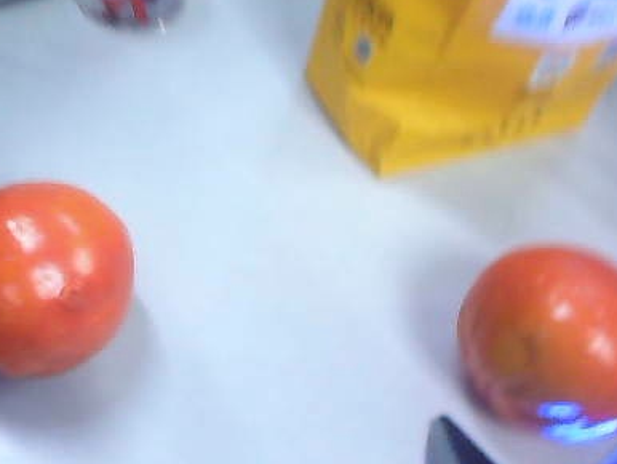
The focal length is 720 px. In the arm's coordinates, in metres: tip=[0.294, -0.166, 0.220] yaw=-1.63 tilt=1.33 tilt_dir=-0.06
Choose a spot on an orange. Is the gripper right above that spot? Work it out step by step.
Orange: pixel (565, 340)
Going straight down, the gripper lands: below the image
Error right in the image ~ 0.139 m
Error up in the image ~ 0.104 m
Image right, in the arm's axes = (cos(yaw), sin(yaw)) = (cos(-1.63), sin(-1.63)) = (-0.059, -0.998)
Image up, in the arm's axes = (-sin(yaw), cos(yaw)) = (0.998, -0.059)
Move = error right * image right + error up * image up = 0.139 * (-0.059, -0.998) + 0.104 * (0.998, -0.059) = (0.096, -0.145) m
New position = tip + move = (0.294, -0.166) + (0.096, -0.145) = (0.390, -0.311) m
Distance to move = sqrt(0.096**2 + (-0.145)**2) = 0.174 m
Lined up (within 0.02 m)? 0.174 >= 0.02, so no
